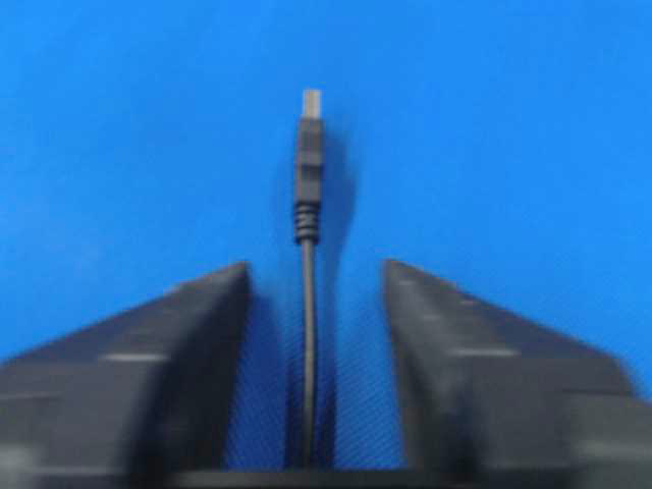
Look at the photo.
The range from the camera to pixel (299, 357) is 169 millimetres.
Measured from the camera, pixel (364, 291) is 165 millimetres away.
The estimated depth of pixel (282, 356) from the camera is 169 millimetres.
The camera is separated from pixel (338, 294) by 167 millimetres.
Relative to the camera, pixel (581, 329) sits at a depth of 160 millimetres.
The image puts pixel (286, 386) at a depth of 166 millimetres.
